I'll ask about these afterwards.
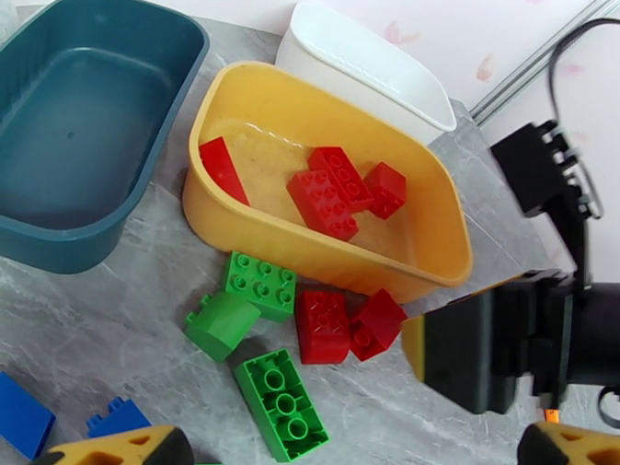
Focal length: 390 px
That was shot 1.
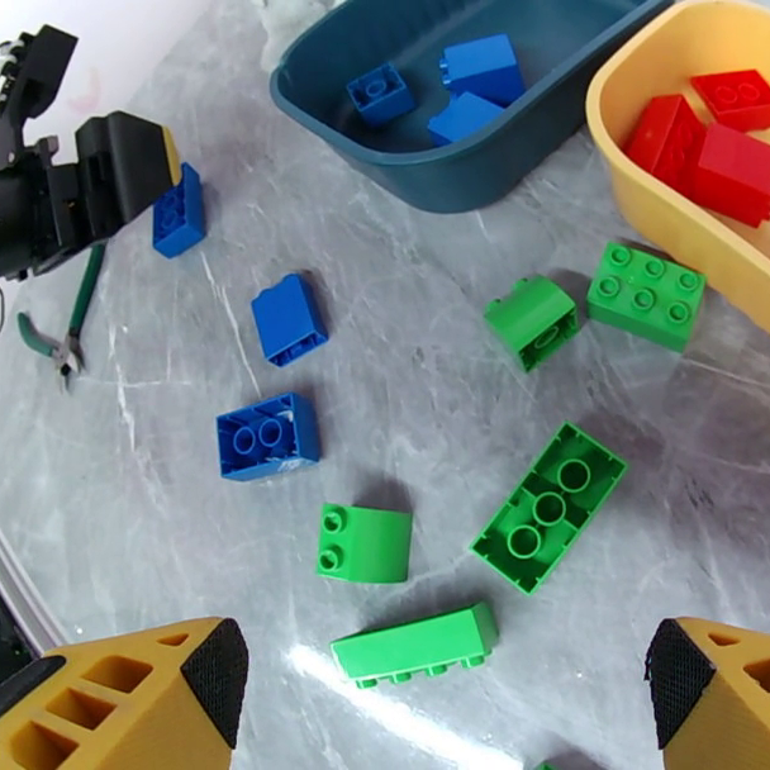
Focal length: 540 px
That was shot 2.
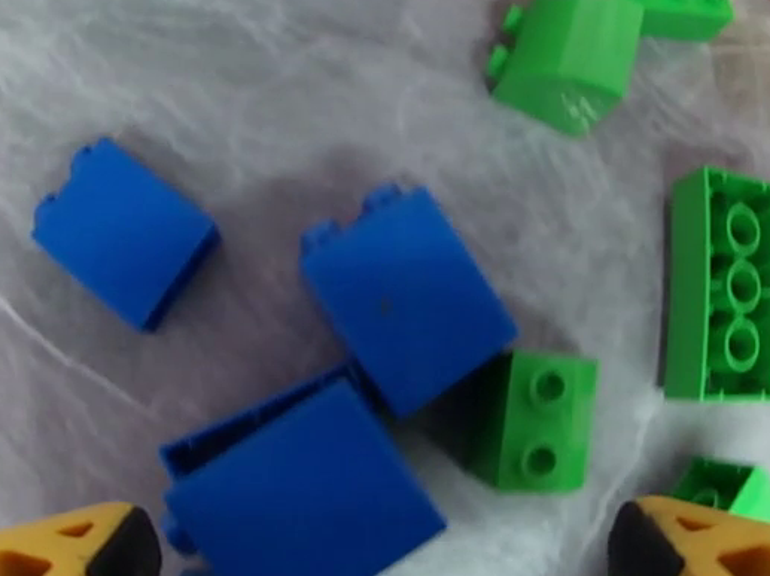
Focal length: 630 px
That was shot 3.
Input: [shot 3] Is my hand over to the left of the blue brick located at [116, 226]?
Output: nope
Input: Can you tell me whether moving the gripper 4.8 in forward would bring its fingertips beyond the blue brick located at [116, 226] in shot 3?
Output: yep
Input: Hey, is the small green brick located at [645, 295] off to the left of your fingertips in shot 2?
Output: nope
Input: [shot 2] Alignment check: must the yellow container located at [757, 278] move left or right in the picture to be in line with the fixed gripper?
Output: left
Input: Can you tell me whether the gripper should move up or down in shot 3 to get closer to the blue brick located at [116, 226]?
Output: up
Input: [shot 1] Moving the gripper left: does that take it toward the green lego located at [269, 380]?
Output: yep
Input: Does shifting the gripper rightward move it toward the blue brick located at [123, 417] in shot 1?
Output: nope
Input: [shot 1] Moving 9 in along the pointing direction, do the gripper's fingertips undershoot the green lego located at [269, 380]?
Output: nope
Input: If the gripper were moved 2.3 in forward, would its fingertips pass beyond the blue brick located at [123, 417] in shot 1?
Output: yep
